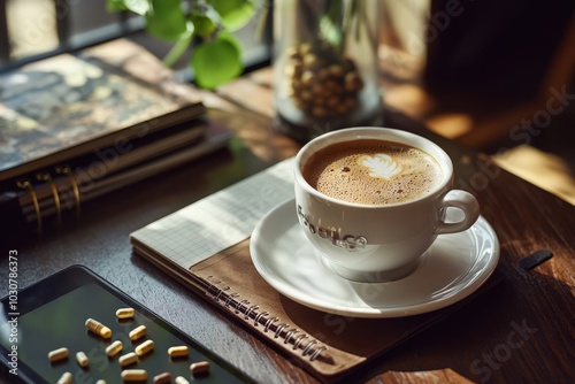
Q1. Estimate the distance between the camera and the white saucer.
A1. around 82.0 cm

Q2. Estimate the distance between the camera and the green plant leaf at pixel column 216, row 61.
A2. around 101.9 cm

Q3. Estimate the distance between the camera and the white coffee cup.
A3. around 79.7 cm

Q4. Estimate the distance between the camera and the coffee with foam.
A4. around 84.0 cm

Q5. Estimate the distance between the camera and the spot at pixel column 66, row 136.
A5. around 95.0 cm

Q6. Estimate the distance between the camera and the spot at pixel column 481, row 322.
A6. around 82.4 cm

Q7. Guess how far the spot at pixel column 76, row 25 is from the lens.
A7. around 123.4 cm

Q8. The green plant leaf at pixel column 216, row 61 from the coffee with foam at pixel column 373, row 171, distance?
A8. around 22.8 cm

